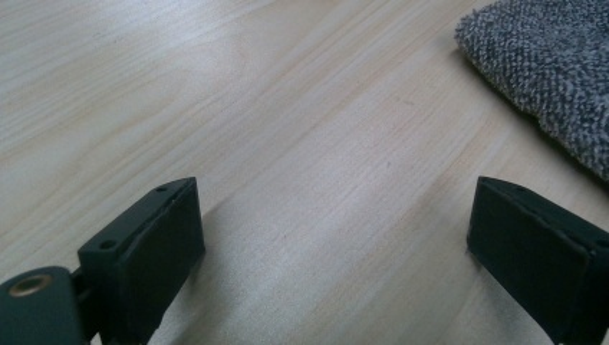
Prompt: How far off is point (x=315, y=141) from whoever took this picture in m? A rough figure will do. Format: JSON
Response: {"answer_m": 0.12}

Prompt: Calculate the distance from point (x=223, y=232) to point (x=92, y=158). (in m) A rough figure will do. Format: JSON
Response: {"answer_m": 0.06}

Prompt: Point (x=263, y=200) and point (x=523, y=20): distance in m? A rough figure will do. Format: JSON
Response: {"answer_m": 0.13}

Prompt: Guess how far point (x=496, y=22) is from the lens. (in m) A rough figure will do. Format: JSON
Response: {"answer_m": 0.13}

Prompt: How far is point (x=523, y=20) from where the picture was taken in m? A rough figure will do. Format: JSON
Response: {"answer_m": 0.13}

Prompt: Guess how far point (x=263, y=200) is from the lens. (in m) A rough figure will do. Format: JSON
Response: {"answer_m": 0.11}

Prompt: What distance is point (x=223, y=232) from the camera at in m? A rough figure will do. Format: JSON
Response: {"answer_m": 0.10}

Prompt: i need the depth for point (x=457, y=237)
(in m) A rough figure will do. Format: JSON
Response: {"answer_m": 0.10}

